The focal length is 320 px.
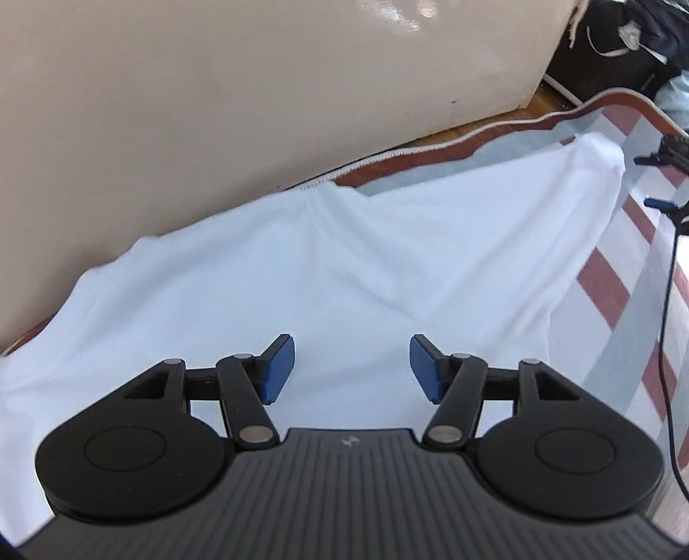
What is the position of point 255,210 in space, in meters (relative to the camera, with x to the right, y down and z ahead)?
(-0.059, -0.046, 0.190)

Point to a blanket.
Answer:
[637, 241]

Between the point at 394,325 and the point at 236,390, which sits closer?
the point at 236,390

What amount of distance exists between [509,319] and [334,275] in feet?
0.37

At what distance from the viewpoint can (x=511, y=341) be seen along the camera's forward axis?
175mm

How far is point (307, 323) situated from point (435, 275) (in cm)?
8.1

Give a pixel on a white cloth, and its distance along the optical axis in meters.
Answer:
(345, 267), 0.186 meters

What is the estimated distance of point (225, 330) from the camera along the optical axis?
0.530 feet

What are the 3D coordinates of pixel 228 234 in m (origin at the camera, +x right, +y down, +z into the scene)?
(-0.073, -0.030, 0.182)

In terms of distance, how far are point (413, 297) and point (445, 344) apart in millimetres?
33

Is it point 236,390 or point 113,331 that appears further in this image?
point 113,331

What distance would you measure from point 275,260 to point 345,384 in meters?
0.08

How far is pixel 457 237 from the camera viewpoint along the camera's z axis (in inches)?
8.02

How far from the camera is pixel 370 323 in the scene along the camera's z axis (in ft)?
0.56

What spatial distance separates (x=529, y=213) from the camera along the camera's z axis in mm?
228

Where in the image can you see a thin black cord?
(662, 354)

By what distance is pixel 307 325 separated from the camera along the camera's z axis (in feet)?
0.55

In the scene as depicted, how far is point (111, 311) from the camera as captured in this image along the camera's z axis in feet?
0.50

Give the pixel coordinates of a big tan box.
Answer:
[259, 94]

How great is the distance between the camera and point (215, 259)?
177 mm

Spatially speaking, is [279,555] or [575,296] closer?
[279,555]
